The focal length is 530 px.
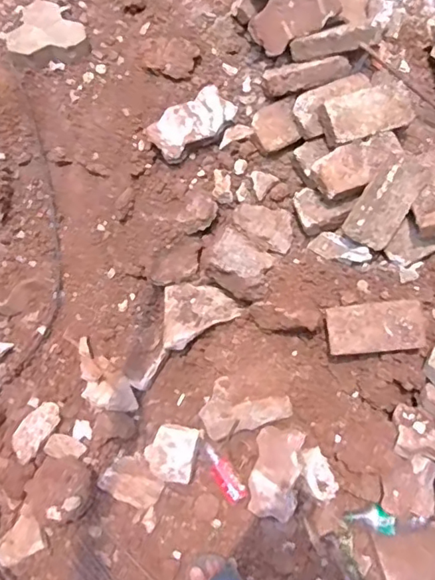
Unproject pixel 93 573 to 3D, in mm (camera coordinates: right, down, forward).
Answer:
(-289, 662, 1350)

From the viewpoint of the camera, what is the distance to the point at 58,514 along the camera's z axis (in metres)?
1.290

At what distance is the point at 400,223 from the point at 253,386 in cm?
52.5

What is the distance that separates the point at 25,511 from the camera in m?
1.372

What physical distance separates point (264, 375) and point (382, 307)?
33.5 cm

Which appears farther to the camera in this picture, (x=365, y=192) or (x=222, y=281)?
(x=222, y=281)

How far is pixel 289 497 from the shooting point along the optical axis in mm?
1334

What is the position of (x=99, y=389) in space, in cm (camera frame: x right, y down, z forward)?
(-29.8, 24.6, 140.4)

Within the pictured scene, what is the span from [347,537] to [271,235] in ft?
2.509

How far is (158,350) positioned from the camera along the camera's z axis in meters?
1.401

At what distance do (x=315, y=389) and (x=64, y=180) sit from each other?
2.767 ft

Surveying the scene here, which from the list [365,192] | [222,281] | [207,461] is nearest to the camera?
[365,192]

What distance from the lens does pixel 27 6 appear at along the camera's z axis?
1.369m

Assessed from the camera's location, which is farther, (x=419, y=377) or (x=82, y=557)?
(x=82, y=557)

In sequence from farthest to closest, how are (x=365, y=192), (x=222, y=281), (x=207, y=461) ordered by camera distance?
(x=207, y=461) → (x=222, y=281) → (x=365, y=192)

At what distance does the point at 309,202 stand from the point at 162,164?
15.34 inches

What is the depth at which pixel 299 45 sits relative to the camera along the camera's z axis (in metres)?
1.207

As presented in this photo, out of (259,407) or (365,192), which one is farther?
(259,407)

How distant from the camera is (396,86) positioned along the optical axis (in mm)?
1151

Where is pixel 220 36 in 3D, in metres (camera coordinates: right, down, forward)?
(0.007, -0.646, 1.274)

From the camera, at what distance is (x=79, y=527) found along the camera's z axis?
54.10 inches

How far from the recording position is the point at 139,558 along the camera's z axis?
1353mm

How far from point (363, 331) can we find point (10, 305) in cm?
91.2
